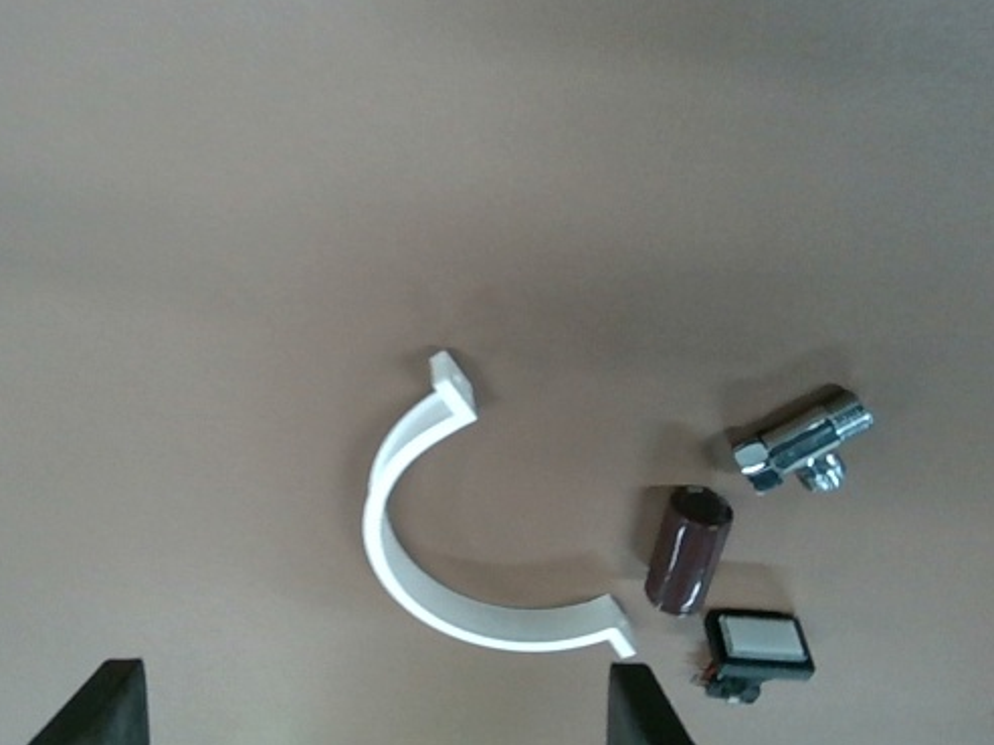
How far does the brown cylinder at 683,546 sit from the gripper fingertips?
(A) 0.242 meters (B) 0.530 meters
(A)
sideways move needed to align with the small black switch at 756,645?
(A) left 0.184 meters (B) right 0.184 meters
(B)
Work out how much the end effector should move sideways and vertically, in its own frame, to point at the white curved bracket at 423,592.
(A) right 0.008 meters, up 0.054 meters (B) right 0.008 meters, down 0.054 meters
(B)
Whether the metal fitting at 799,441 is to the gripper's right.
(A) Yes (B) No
(A)
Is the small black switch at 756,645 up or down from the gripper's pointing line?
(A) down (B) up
(A)
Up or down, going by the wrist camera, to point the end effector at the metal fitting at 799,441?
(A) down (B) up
(B)
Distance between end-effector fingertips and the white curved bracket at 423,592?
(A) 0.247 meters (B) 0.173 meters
(A)
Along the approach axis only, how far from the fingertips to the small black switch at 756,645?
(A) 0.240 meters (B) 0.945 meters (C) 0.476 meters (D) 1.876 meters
(A)
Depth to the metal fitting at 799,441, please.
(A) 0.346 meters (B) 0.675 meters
(A)
